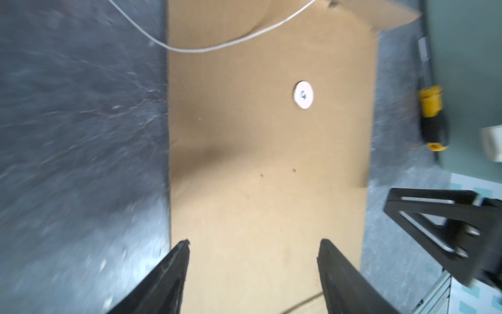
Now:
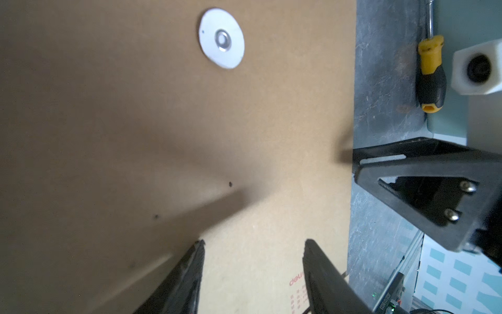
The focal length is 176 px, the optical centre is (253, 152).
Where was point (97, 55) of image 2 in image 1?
[194, 102]
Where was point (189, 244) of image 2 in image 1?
moved
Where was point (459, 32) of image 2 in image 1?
[455, 84]
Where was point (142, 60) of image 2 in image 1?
[213, 105]
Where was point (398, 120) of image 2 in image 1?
[401, 155]
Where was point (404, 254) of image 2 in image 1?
[422, 298]
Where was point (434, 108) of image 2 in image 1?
[439, 147]
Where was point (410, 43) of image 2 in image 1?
[409, 91]
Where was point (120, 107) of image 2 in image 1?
[200, 128]
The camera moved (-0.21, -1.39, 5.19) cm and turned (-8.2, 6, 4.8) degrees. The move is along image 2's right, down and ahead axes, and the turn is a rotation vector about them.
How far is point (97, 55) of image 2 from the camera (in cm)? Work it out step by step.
In image 1: (194, 102)
Lens distortion: small, but non-square pixels can throw off triangulation
Depth ~ 6.3 cm
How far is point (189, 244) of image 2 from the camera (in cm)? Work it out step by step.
In image 1: it moved, so can't triangulate
Depth ~ 9.4 cm
